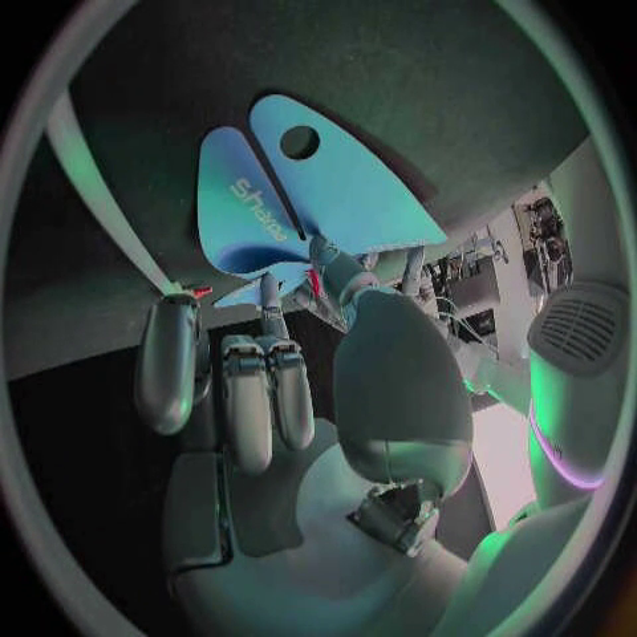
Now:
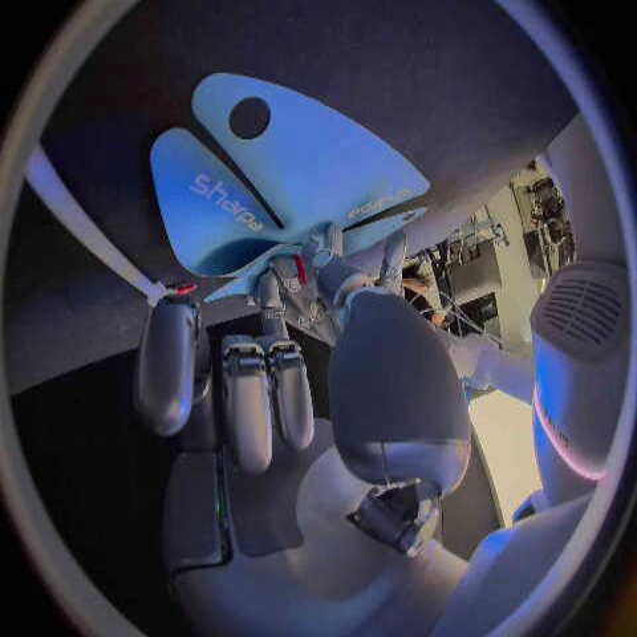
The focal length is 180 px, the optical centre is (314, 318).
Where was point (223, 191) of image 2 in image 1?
[259, 200]
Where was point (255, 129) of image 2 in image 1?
[302, 152]
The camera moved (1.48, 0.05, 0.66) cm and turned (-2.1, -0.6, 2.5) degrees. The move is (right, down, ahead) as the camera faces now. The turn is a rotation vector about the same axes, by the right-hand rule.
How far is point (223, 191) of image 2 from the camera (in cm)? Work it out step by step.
In image 1: (259, 200)
Lens distortion: too large to triangulate
Estimated depth ~ 7.1 cm
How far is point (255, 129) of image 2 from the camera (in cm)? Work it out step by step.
In image 1: (302, 152)
Lens distortion: too large to triangulate
Estimated depth ~ 5.0 cm
